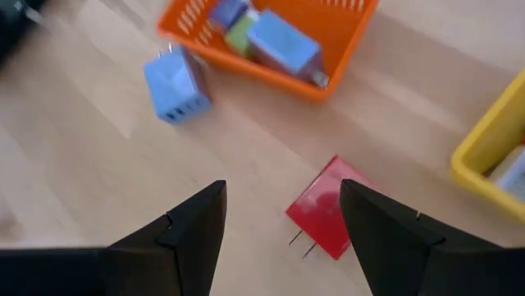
(1) Which direction would be a mistaken instruction for sliding from the lilac block located at x=177, y=82 over to the red block located at x=330, y=209 in this image, right or left?
Solution: left
(2) If the lilac block located at x=177, y=82 had been mistakenly moved to exactly where the red block located at x=330, y=209 is, which way would it need to go back in the image, left or right?
Solution: left
